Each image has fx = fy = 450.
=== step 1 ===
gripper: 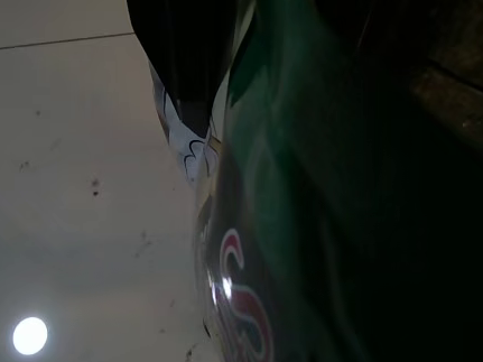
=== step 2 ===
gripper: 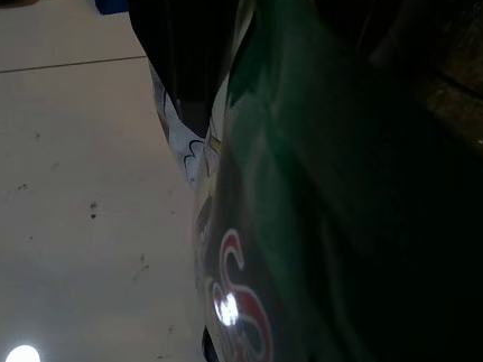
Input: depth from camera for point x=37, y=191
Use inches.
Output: 20.6 inches, roughly.
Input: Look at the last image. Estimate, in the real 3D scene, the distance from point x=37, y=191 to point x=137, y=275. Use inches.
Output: My estimate is 6.4 inches.
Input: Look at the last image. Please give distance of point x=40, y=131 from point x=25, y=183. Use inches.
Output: I'd say 2.8 inches.
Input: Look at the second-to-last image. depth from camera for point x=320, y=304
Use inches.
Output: It's roughly 2.9 inches from the lens.
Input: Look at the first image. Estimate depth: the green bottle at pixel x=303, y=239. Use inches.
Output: It's 2.9 inches away.
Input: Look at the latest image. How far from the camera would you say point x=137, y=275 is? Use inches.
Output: Maybe 19.6 inches.
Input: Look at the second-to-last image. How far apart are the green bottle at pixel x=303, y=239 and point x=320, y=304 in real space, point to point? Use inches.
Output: It comes to 0.4 inches.
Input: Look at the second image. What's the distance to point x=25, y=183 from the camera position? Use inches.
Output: Close to 20.7 inches.
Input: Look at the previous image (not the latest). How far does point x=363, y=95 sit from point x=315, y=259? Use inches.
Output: Approximately 1.1 inches.
